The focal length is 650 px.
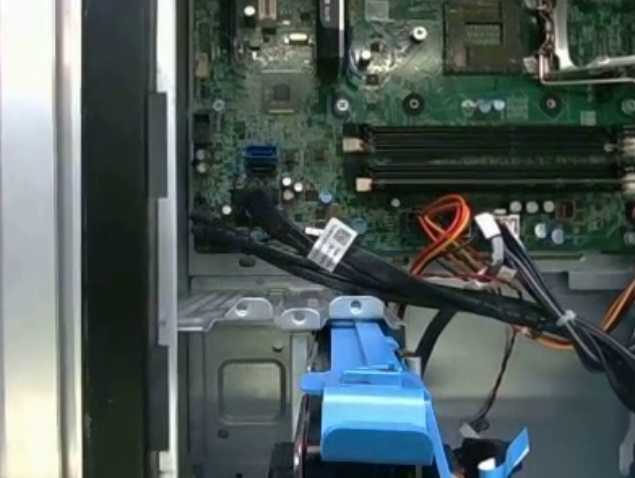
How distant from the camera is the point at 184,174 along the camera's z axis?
333mm

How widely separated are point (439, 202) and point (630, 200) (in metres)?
0.12

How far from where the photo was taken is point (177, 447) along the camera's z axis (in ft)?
0.65

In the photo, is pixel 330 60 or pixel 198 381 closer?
pixel 330 60

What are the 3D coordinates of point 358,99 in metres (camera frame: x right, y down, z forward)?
(0.022, -0.075, 0.346)

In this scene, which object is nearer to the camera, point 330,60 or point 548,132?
point 330,60

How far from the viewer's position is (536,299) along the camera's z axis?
0.29m

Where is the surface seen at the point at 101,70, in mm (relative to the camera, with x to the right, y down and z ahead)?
(-63, -49, 187)

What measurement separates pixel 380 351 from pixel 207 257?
0.670 feet

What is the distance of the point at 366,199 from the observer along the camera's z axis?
34.4 centimetres

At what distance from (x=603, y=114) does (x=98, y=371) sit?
0.29 metres

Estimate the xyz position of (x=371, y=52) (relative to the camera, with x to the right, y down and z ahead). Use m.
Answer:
(0.029, -0.100, 0.346)

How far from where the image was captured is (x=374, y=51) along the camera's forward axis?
1.134 feet

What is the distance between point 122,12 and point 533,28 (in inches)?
9.52

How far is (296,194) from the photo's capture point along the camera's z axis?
34.3 centimetres

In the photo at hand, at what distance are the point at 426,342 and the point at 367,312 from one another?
0.410 feet

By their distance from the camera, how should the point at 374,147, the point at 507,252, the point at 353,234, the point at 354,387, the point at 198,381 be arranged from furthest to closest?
the point at 198,381 → the point at 374,147 → the point at 507,252 → the point at 353,234 → the point at 354,387

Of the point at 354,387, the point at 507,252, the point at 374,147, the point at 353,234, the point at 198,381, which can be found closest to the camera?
the point at 354,387

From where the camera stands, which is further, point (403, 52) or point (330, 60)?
point (403, 52)

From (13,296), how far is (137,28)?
231mm

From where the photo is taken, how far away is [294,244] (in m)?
0.28

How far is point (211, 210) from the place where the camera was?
337 millimetres

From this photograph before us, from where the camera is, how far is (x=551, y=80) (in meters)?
0.35
